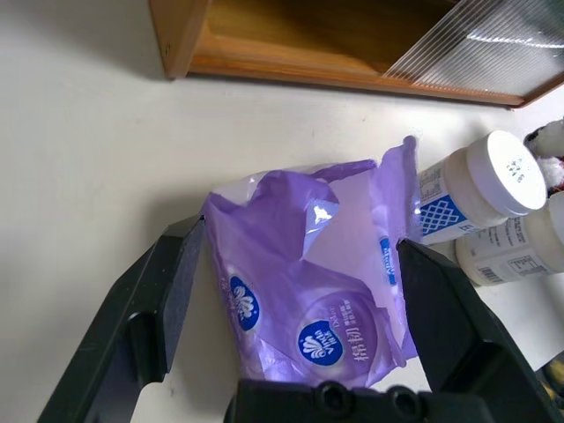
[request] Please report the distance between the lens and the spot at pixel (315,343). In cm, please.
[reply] Roughly 15.0 centimeters
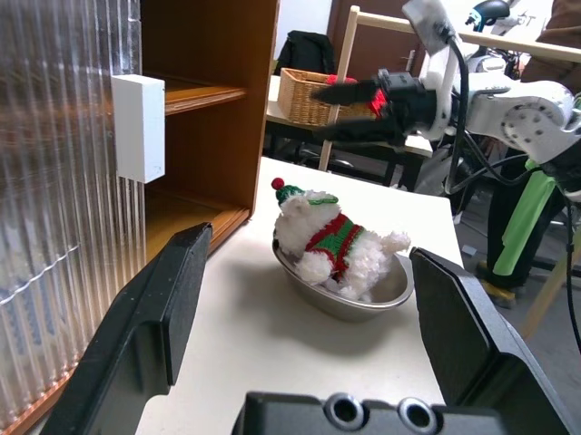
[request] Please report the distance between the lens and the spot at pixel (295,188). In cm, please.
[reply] Roughly 39.5 centimeters
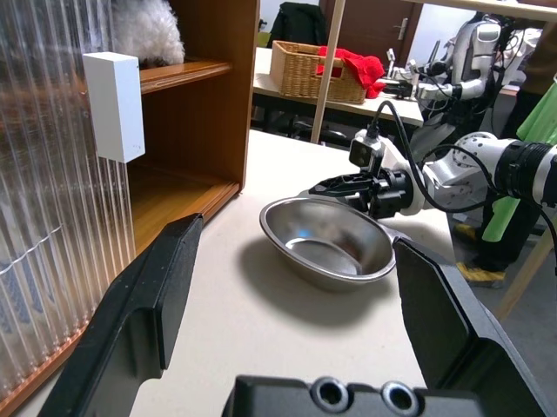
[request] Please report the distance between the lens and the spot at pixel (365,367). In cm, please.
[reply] Roughly 27.6 centimeters
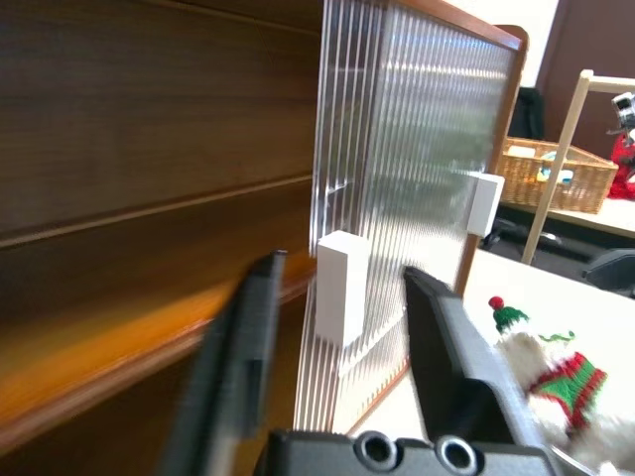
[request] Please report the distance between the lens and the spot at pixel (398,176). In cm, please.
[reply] Roughly 20.3 centimeters
